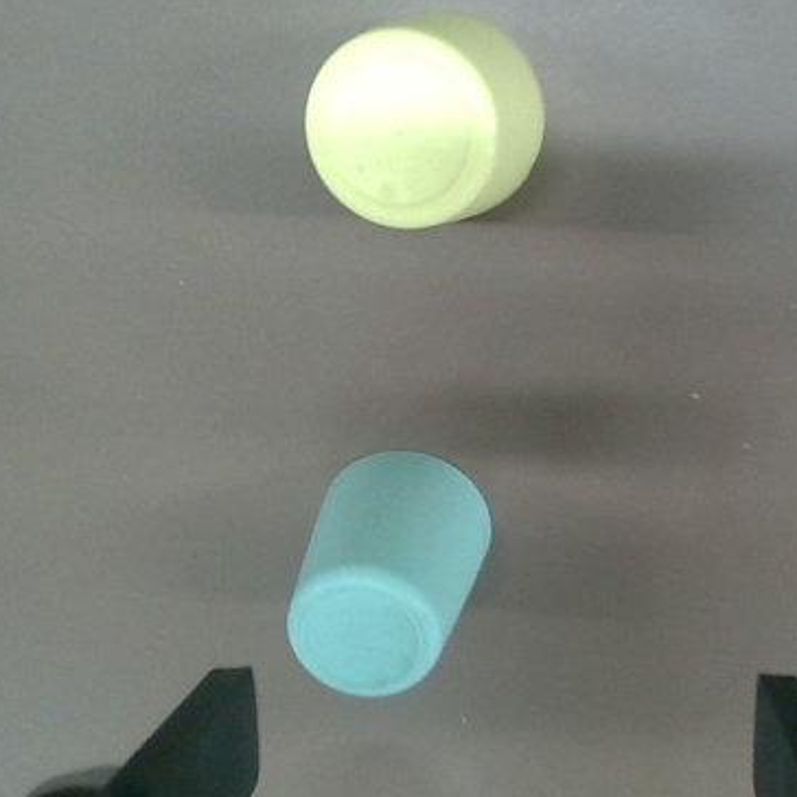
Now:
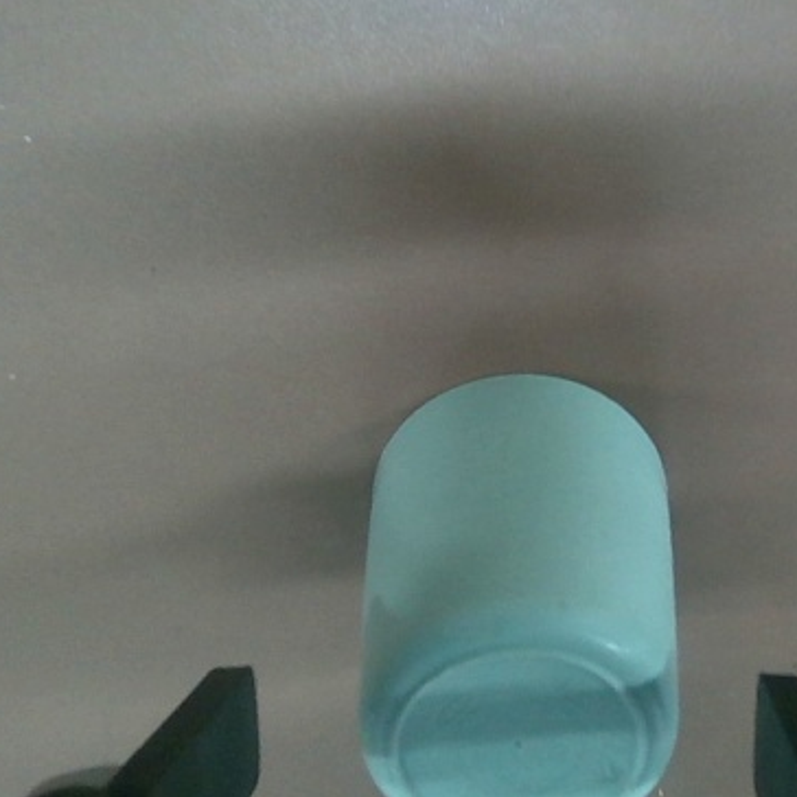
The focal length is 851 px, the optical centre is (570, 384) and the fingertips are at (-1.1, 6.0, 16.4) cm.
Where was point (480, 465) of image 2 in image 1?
[377, 499]
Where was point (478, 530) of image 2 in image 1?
[365, 531]
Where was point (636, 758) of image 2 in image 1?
[417, 656]
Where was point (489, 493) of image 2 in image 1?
[377, 515]
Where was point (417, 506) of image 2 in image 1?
[340, 514]
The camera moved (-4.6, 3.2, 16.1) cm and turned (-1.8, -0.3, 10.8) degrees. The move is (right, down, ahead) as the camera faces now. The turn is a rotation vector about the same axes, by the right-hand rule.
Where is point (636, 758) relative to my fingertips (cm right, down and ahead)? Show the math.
Same point in image 1: (417, 656)
Lens distortion: small
With the camera's turn undone = (417, 656) rotated by (1.8, 0.3, -10.8) degrees = (474, 650)
Parallax in x = 474 - 636 = -162 px
Pixels from centre = 474 - 570 = -96 px
Depth = (focal length * move right - pixels from centre * move ahead) / parallax = (851 * (-4.6) - (-96) * 16.1) / (-162) = (-3914.6 - (-1545.6)) / (-162) = -2369 / (-162) = 14.6 cm
Right of the camera = (x - centre x) * depth / focal length = (636 - 570) * 14.6 / 851 = 1.1 cm
Down from the camera = (y - centre y) * depth / focal length = (758 - 384) * 14.6 / 851 = 6.4 cm
From the fingertips = (right, down, depth) - fingertips = (1.1, 6.4, 14.6) - (-1.1, 6.0, 16.4) = (2.2, 0.4, -1.8) cm
Between the fingers? maybe
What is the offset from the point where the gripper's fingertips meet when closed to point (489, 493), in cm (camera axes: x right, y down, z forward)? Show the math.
Same point in image 1: (377, 515)
Lens distortion: small
With the camera's turn undone = (377, 515) rotated by (1.8, 0.3, -10.8) degrees = (408, 521)
Parallax in x = 408 - 489 = -81 px
Pixels from centre = 408 - 570 = -162 px
Depth = (focal length * move right - pixels from centre * move ahead) / parallax = (851 * (-4.6) - (-162) * 16.1) / (-81) = (-3914.6 - (-2608.2)) / (-81) = -1306.4 / (-81) = 16.1 cm
Right of the camera = (x - centre x) * depth / focal length = (489 - 570) * 16.1 / 851 = -1.5 cm
Down from the camera = (y - centre y) * depth / focal length = (493 - 384) * 16.1 / 851 = 2.1 cm
From the fingertips = (right, down, depth) - fingertips = (-1.5, 2.1, 16.1) - (-1.1, 6.0, 16.4) = (-0.4, -3.9, -0.3) cm
Between the fingers? no
